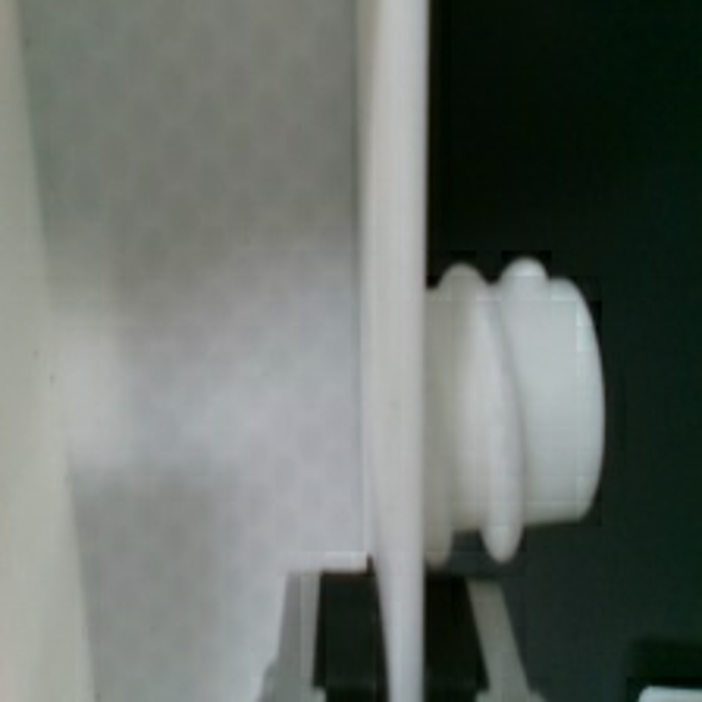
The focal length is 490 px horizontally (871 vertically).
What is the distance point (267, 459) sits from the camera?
0.114 metres

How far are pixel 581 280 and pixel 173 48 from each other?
0.090 metres

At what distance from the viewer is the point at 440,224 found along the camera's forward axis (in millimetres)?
104

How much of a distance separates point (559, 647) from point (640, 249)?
5.7 centimetres

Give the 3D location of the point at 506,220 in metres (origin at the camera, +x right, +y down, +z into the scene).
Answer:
(0.032, -0.015, 0.105)

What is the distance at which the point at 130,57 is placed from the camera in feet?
0.325

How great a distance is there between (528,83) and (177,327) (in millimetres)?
79

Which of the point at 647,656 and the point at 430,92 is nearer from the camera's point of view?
the point at 430,92

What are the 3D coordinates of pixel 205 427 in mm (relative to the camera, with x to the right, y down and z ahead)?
(-34, 10, 112)

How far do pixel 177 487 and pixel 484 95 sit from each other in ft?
0.271

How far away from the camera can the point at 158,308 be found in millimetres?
107

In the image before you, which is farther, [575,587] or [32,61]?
[575,587]

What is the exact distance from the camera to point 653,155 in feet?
0.352

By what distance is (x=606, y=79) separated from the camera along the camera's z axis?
0.340 ft

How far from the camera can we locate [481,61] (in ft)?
0.327

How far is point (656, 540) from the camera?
4.82 inches

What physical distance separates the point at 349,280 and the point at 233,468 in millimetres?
36

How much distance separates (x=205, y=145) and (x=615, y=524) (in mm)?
107

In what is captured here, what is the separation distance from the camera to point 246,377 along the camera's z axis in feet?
0.364

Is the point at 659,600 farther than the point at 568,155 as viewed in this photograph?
Yes

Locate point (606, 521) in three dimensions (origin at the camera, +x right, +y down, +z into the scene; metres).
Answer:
(0.060, 0.024, 0.120)
